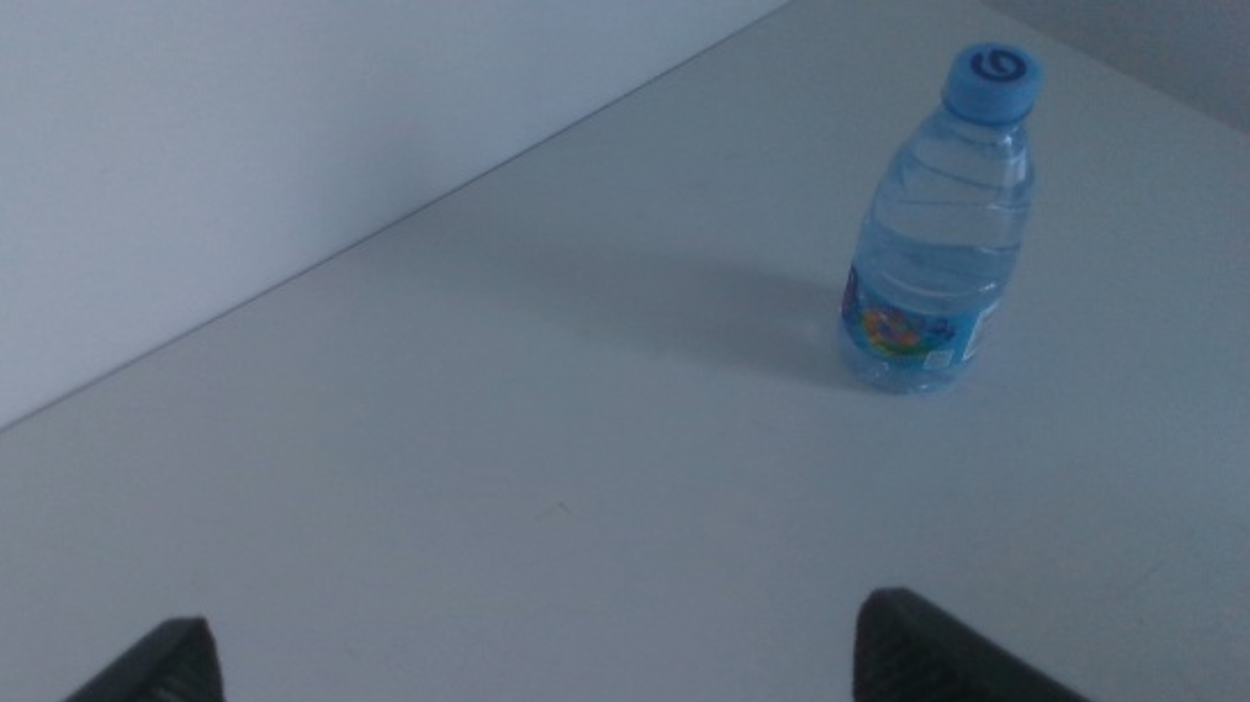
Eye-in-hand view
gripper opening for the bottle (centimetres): 6.3
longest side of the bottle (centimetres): 16.0
